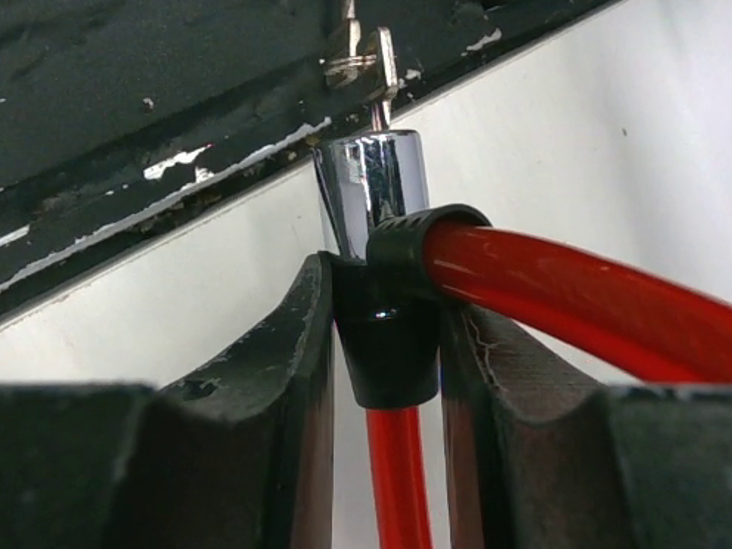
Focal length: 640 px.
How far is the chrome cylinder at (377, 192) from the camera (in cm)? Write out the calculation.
True size ≈ 2.2 cm
Edges: (324, 204), (425, 183)
Size in pixels = √((425 − 324)² + (204 − 183)²) = 103 px
Distance from the camera = focal length × true size / size in pixels = 640 × 2.2 / 103 = 13.7 cm
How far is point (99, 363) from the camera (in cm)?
15.0
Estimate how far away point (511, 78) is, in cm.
21.4
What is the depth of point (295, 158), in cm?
17.5
